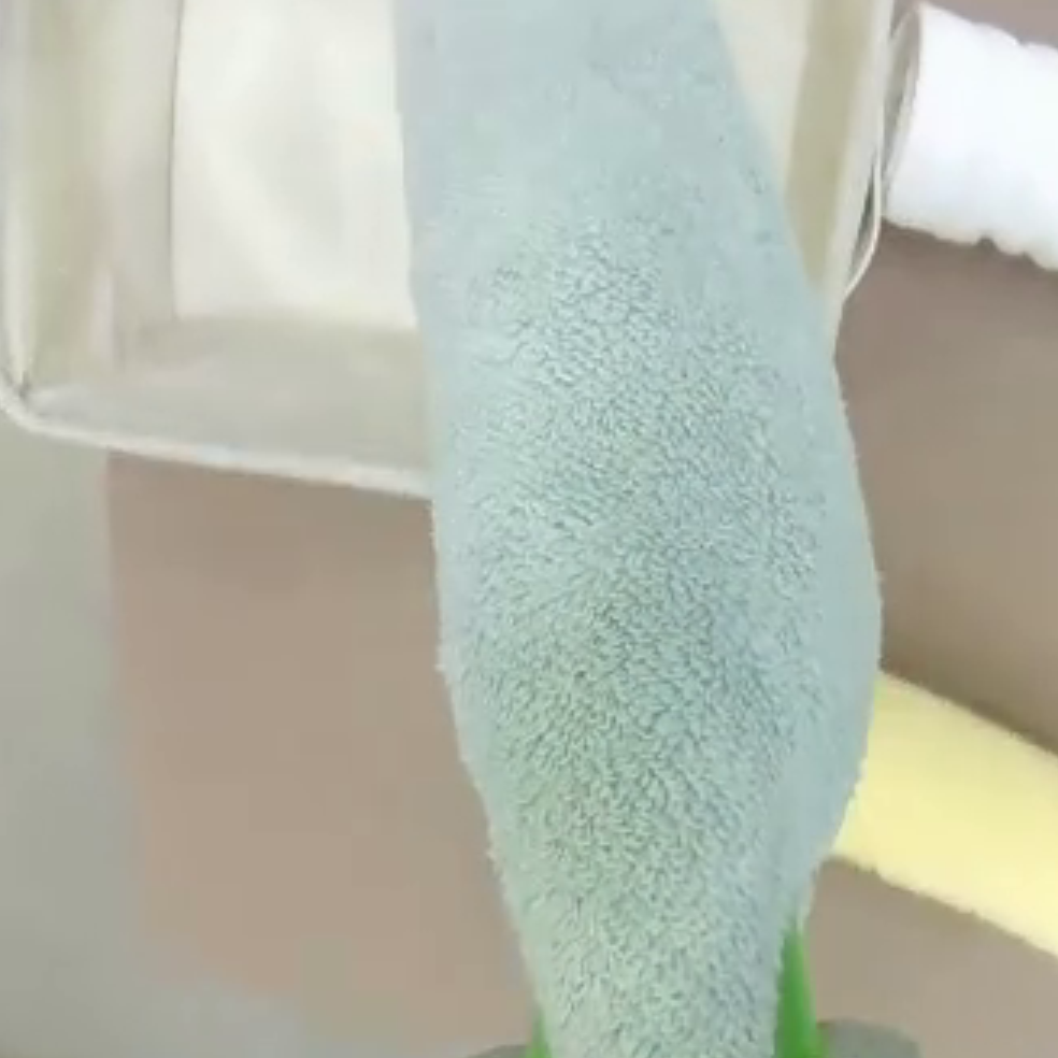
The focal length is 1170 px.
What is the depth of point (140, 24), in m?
0.404
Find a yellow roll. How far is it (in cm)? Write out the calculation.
Position in the image: (969, 820)
Opposite edges: (947, 904), (1028, 742)
Apparent span = √((1028 - 947)² + (904 - 742)²) = 181 px
Actual span ≈ 7.9 cm
Distance = focal length · actual span / apparent span = 1170 · 7.9 / 181 = 51.1 cm
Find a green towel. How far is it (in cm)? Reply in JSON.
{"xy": [656, 562], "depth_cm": 12.9}
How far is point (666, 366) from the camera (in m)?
0.138
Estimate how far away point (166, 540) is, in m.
0.543
